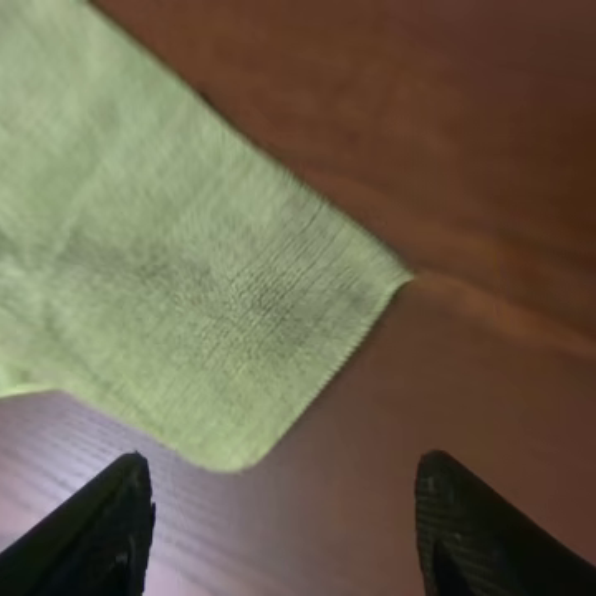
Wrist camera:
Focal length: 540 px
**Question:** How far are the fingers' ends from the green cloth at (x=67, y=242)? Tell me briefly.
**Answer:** About 231mm straight-line.

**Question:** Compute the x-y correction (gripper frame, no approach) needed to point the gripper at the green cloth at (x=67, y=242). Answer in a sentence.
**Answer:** Move 114mm to the left and 22mm down.

